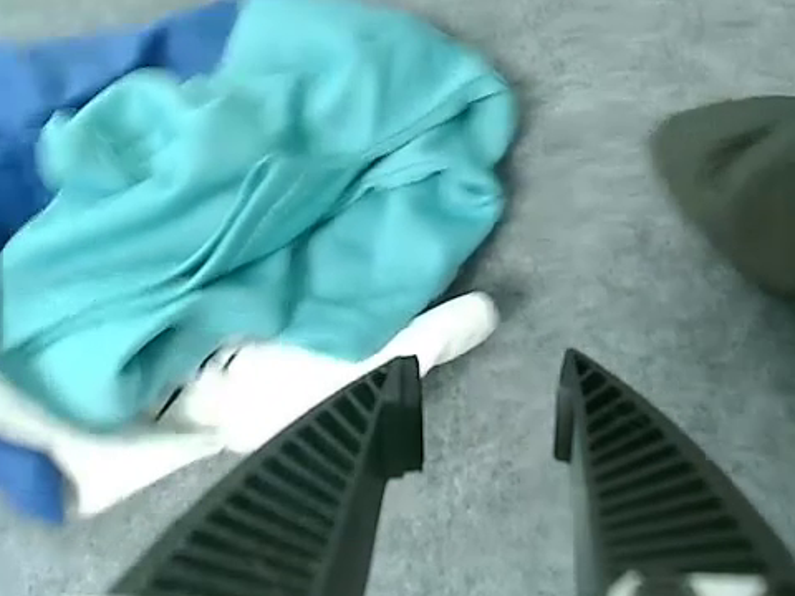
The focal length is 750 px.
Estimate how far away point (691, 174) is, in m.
0.28
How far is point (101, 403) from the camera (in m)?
0.24
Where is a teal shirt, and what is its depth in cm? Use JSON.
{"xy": [298, 194], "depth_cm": 25.6}
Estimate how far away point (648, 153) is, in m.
0.30
